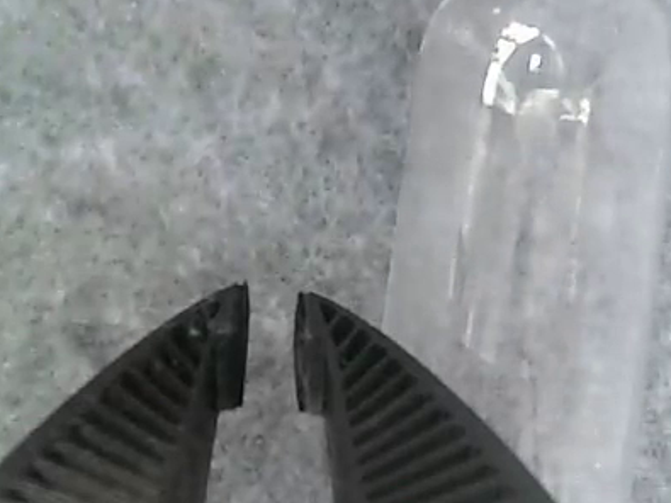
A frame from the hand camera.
Question: Let me know whether the surface at <451, 447> is farther from the camera than 3.9 cm.
Answer: yep

Question: what depth is the surface at <592, 180> at
Answer: 15.5 cm

Question: What is the true 3D distance from the surface at <592, 180> to the surface at <566, 220>?
Answer: 1.0 cm

Question: What's the camera's distance to the surface at <169, 169>?
Answer: 13.0 cm

Question: Looking at this photo, what's the depth of the surface at <126, 157>?
Answer: 12.8 cm

